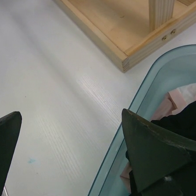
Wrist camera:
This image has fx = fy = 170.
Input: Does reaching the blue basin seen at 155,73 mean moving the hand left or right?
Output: right
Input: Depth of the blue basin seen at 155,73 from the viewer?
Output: 28.4 cm
